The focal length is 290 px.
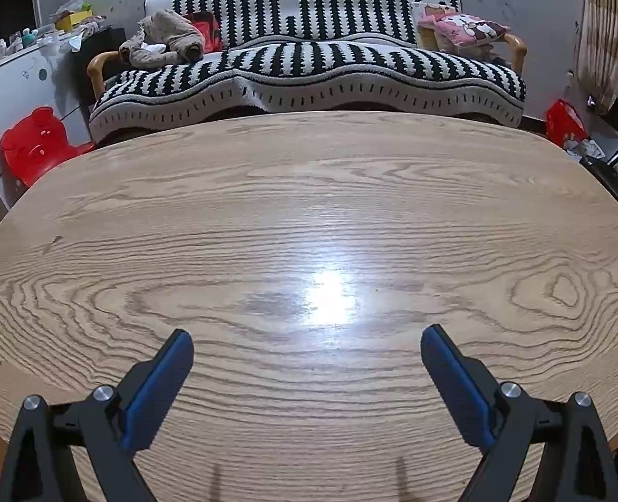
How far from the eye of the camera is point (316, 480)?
0.124m

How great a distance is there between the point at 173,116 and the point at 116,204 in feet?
2.183

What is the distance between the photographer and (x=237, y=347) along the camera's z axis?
0.603 ft

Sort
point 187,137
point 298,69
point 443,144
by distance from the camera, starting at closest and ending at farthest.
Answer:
point 443,144, point 187,137, point 298,69

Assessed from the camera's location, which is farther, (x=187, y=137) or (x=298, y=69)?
(x=298, y=69)

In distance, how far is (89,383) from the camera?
0.157 metres

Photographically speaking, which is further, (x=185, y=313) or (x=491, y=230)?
(x=491, y=230)

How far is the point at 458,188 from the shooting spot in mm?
296

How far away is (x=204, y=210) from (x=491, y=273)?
0.279 metres

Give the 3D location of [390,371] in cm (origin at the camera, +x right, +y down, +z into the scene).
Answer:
(5.1, 7.6, 16.7)

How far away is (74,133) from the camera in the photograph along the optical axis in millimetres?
1110

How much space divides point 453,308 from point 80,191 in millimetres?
515

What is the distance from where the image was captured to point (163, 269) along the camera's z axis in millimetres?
233

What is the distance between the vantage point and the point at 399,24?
1.008 meters

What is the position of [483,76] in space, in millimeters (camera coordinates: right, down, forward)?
(602, -600, 737)

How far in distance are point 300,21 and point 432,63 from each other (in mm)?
670

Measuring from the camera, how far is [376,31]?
1028mm
